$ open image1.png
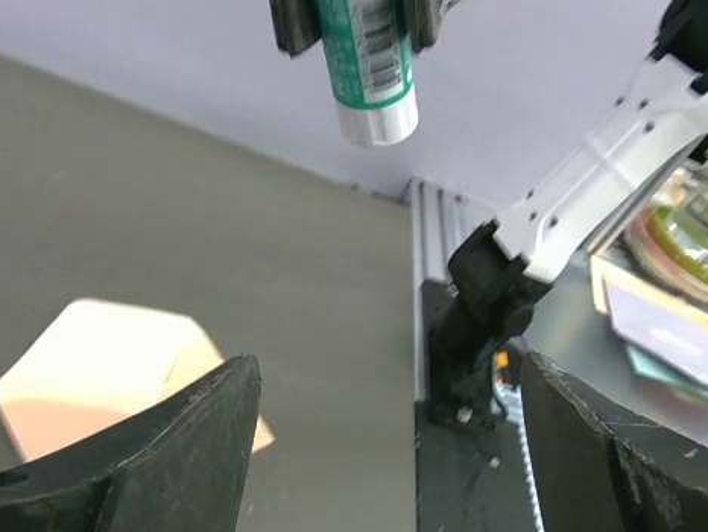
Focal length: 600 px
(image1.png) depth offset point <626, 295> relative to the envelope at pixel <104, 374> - 381 millimeters.
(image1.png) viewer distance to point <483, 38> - 719 millimeters.
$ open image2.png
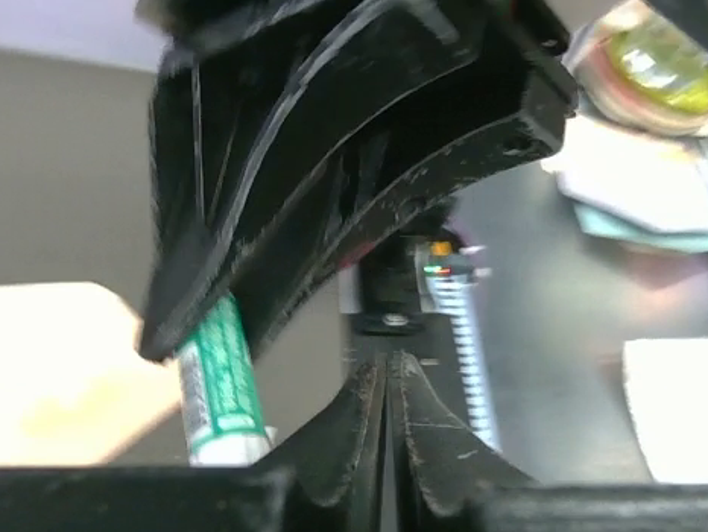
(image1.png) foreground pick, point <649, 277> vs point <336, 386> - Point <336, 386>.
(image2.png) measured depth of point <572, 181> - 751 millimeters.
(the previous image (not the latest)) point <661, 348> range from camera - 758 millimeters.
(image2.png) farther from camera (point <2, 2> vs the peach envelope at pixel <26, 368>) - Point <2, 2>.
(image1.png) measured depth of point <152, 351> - 487 millimeters.
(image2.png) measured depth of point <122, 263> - 549 millimeters.
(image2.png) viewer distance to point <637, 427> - 553 millimeters.
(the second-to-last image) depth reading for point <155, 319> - 510 millimeters.
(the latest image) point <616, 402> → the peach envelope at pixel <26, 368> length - 529 millimeters.
